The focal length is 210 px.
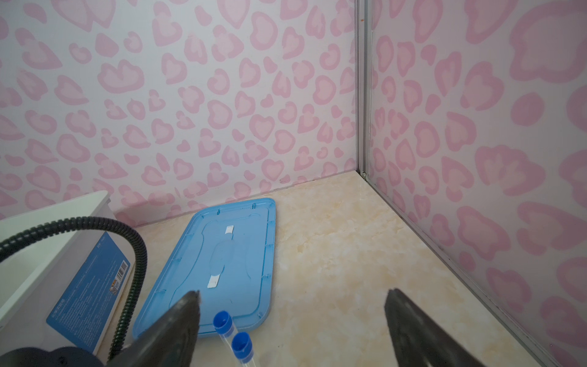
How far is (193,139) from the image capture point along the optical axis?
582 millimetres

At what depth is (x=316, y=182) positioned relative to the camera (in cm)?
65.4

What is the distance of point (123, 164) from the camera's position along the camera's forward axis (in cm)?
57.8

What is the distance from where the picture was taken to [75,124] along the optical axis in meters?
0.517

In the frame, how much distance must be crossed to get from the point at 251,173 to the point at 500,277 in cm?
59.5

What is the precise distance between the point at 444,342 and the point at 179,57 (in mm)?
632

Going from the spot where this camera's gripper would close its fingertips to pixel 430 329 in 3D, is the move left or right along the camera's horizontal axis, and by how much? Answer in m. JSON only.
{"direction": "right", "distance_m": 0.047}

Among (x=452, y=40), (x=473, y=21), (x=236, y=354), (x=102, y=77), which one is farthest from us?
(x=102, y=77)

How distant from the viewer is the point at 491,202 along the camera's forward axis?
1.063 ft

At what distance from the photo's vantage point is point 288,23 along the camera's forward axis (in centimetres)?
50.2

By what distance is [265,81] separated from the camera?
54.9cm

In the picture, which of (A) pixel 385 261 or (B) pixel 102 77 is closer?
(A) pixel 385 261

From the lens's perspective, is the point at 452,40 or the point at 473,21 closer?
the point at 473,21

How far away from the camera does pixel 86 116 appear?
515 mm

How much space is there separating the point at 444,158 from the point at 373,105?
0.859 ft

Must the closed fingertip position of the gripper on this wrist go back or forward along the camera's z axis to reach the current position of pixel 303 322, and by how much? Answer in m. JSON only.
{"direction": "forward", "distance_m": 0.234}

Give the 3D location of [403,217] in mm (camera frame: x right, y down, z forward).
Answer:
(293, 81, 539)

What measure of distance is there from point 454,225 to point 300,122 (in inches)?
17.18

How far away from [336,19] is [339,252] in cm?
52.6

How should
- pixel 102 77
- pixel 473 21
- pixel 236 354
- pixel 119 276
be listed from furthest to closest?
pixel 102 77 → pixel 119 276 → pixel 473 21 → pixel 236 354

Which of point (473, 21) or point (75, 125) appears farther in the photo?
point (75, 125)

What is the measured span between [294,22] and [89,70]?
1.614 feet

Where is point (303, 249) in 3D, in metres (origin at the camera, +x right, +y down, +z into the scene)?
(0.024, 0.131, 0.446)

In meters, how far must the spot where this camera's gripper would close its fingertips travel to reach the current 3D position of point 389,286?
0.324

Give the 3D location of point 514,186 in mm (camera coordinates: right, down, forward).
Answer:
(313, 2, 289)

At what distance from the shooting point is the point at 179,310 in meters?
0.079

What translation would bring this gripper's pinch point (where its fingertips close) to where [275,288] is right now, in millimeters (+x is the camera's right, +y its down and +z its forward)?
(-30, 131, 288)
